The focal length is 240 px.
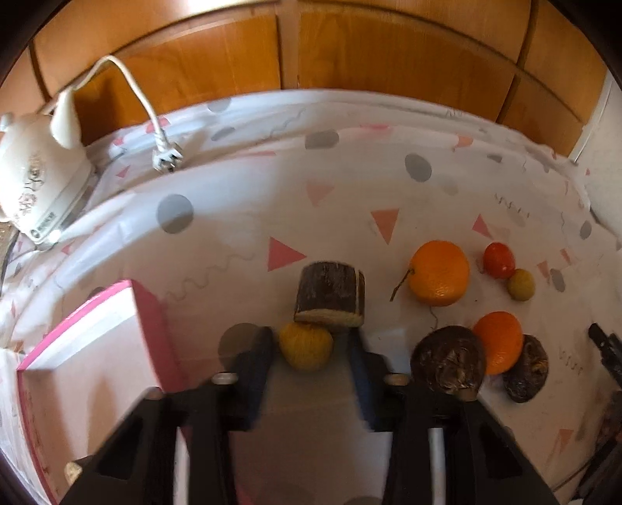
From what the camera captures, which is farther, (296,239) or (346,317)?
(296,239)

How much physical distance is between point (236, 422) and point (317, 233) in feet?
0.426

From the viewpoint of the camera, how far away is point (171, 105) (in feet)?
0.741

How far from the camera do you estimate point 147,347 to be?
0.091m

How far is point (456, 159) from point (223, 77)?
0.297 m

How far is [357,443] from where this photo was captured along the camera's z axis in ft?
0.323

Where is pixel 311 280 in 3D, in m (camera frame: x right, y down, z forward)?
(0.001, 0.005, 0.114)

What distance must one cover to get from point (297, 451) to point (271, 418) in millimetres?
23

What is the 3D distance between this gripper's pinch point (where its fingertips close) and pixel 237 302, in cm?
4.5

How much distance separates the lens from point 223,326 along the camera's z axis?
0.128 metres

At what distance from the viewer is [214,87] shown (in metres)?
0.223

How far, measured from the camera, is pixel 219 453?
4.2cm

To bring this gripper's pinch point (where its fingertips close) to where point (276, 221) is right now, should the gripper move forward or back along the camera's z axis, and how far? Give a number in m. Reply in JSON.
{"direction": "forward", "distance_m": 0.037}

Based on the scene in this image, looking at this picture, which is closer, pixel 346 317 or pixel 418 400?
pixel 418 400

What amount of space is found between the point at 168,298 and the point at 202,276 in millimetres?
28

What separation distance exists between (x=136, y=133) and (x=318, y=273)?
1.053 feet

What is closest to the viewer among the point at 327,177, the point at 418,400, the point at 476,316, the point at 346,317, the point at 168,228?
the point at 418,400

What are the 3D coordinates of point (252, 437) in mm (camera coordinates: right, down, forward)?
(-29, 86, 98)

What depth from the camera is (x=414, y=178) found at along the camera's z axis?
197 mm

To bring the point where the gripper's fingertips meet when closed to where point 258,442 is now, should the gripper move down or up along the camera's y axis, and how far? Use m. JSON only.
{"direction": "down", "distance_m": 0.054}

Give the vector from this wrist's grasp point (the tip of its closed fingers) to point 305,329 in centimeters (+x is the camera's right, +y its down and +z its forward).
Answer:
(-0.1, -0.7, -2.1)

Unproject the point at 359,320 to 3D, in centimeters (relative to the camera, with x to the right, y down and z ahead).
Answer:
(2.4, 2.4, 10.9)

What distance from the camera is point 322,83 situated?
24.3cm

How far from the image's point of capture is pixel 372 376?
0.249 ft

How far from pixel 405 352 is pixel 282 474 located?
9.7 centimetres

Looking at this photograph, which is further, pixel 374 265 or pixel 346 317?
pixel 374 265

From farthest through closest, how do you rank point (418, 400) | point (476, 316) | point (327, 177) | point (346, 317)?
1. point (327, 177)
2. point (476, 316)
3. point (346, 317)
4. point (418, 400)
